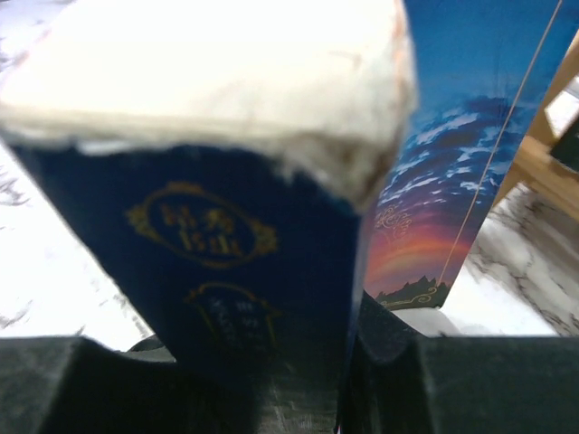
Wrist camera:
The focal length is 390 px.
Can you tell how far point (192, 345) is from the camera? 6.3 centimetres
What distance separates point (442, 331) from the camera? 22.7 centimetres
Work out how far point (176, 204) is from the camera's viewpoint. 4.2 centimetres
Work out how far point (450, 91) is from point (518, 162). 11.8 centimetres
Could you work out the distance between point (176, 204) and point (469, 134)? 10.8 centimetres
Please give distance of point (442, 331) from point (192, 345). 20.2 centimetres
